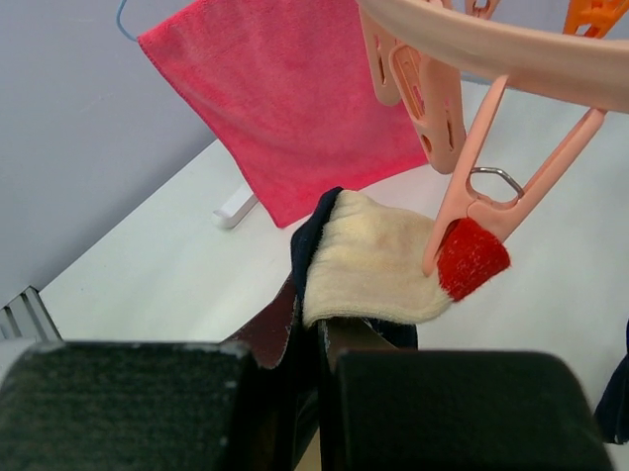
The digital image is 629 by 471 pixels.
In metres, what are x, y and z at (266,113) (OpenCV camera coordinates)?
(-0.056, -0.144, 0.455)

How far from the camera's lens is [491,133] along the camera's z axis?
0.535 meters

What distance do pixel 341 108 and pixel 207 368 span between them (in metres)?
0.467

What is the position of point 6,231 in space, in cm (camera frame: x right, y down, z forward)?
(-47.4, -0.7, 59.2)

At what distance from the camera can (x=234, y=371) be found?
0.036 meters

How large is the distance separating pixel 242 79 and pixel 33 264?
497mm

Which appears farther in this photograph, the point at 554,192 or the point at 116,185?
the point at 116,185

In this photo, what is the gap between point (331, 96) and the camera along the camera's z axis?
0.453m

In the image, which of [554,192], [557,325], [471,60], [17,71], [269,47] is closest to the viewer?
[471,60]

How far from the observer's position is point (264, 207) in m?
0.536

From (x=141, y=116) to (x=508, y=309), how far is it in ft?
2.058

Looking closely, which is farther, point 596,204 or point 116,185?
point 116,185

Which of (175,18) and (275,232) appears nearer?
(175,18)

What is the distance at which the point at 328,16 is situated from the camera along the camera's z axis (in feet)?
1.262

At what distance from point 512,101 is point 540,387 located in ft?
2.063

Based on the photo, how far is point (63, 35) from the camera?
538 mm

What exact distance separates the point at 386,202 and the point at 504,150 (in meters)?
0.170

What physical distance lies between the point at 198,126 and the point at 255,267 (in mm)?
365

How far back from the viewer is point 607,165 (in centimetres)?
45.0

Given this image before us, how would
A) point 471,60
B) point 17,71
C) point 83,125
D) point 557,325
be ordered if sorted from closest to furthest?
1. point 471,60
2. point 557,325
3. point 17,71
4. point 83,125

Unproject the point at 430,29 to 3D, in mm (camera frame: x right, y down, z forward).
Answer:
(35, -62, 116)

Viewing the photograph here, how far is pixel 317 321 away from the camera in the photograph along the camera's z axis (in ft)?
0.316

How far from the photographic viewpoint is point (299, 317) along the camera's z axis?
10.0 cm
